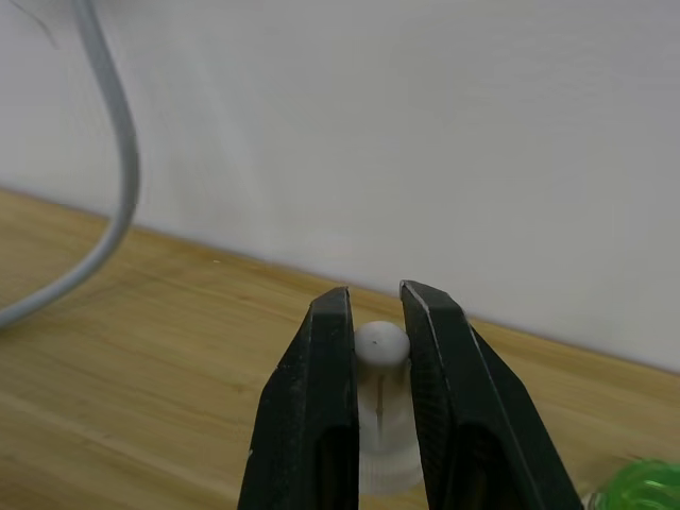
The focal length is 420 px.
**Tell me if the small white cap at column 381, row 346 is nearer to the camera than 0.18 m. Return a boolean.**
True

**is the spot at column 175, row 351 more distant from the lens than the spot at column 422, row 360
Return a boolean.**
True

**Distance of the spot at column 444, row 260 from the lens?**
0.180 m.

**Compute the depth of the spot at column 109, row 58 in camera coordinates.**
0.171 m.

